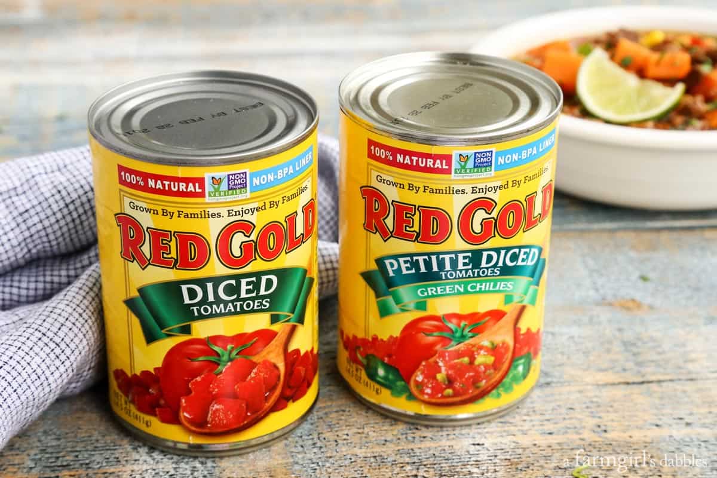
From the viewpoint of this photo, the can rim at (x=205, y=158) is 48 centimetres away.
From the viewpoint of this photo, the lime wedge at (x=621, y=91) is 71 centimetres away.
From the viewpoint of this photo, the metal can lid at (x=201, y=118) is 51 centimetres away.
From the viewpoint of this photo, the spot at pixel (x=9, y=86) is 80 centimetres away.
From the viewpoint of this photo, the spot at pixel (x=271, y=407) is 53 centimetres away.
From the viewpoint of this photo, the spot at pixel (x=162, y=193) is 48 centimetres away.
